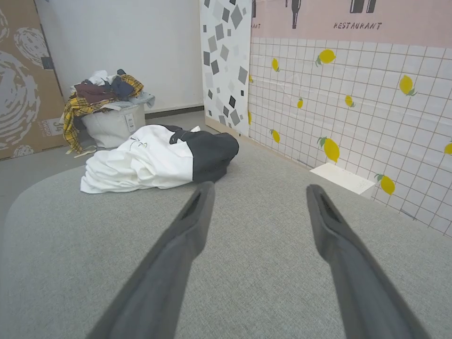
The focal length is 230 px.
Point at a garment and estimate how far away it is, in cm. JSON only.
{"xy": [92, 92], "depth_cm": 123.6}
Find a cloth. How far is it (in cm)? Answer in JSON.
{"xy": [170, 157], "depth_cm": 39.1}
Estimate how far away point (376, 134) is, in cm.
79.4
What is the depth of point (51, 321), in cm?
20.5
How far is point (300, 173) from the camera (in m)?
0.464
